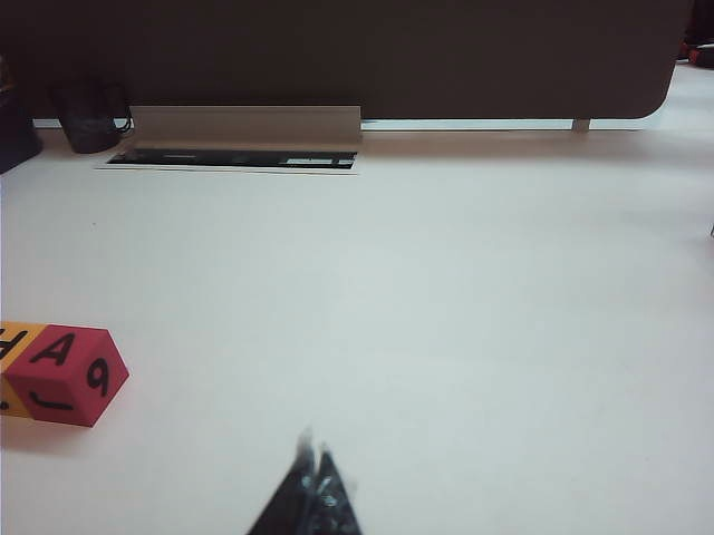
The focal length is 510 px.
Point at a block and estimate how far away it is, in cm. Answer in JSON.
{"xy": [70, 370], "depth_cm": 34.6}
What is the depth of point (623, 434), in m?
0.342
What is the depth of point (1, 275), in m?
0.528
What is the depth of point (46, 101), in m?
0.849
